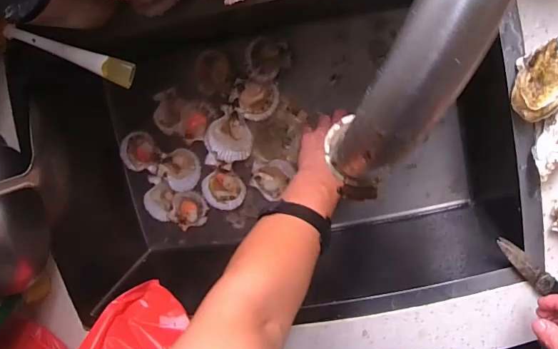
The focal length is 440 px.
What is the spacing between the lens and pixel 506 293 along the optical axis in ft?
1.525

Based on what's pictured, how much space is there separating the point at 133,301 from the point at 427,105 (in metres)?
0.515

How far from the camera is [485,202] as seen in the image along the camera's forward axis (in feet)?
2.086

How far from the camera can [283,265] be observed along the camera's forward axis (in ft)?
1.258

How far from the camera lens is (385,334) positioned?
0.501 meters

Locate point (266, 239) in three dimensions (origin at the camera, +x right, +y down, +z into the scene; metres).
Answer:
(-0.013, 0.058, 0.394)

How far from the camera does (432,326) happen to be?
48.7cm

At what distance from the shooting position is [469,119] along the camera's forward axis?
1.988ft

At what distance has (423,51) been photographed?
0.108 metres

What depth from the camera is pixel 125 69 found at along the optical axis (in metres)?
0.467

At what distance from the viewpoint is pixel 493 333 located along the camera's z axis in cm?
48.0

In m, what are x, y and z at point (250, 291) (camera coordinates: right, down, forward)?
(-0.025, 0.091, 0.336)

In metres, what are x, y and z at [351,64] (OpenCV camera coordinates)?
(0.110, -0.168, 0.649)
